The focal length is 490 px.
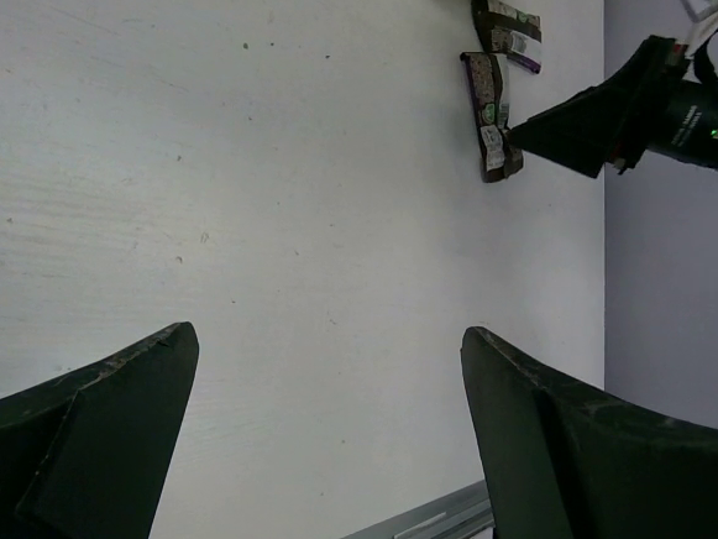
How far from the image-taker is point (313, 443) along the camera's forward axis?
323 mm

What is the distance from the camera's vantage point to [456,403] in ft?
1.462

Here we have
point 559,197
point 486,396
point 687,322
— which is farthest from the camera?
point 687,322

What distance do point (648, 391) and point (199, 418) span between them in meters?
0.702

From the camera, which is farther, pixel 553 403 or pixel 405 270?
pixel 405 270

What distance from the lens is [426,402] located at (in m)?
0.413

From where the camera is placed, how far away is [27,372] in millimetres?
209

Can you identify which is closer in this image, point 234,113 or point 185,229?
point 185,229

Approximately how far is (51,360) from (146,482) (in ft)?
0.452

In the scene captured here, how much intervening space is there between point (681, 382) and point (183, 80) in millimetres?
757

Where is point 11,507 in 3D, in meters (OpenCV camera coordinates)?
(-0.050, 0.034, 0.067)

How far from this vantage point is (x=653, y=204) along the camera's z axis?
29.16 inches

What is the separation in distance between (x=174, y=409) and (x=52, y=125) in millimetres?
166

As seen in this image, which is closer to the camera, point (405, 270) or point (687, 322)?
point (405, 270)

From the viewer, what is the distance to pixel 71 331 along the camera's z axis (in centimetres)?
22.2

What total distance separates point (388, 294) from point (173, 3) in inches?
9.44

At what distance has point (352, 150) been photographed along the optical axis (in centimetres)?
36.1

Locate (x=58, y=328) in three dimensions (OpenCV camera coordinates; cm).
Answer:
(-13.9, 2.7, 21.8)

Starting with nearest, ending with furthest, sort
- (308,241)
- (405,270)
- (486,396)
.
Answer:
(486,396) < (308,241) < (405,270)

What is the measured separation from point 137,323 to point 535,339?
0.453 m

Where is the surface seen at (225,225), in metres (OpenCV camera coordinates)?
(-0.078, -0.026, 0.283)

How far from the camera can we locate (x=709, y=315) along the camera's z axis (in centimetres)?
68.3

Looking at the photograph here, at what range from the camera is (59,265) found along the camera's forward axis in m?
0.220
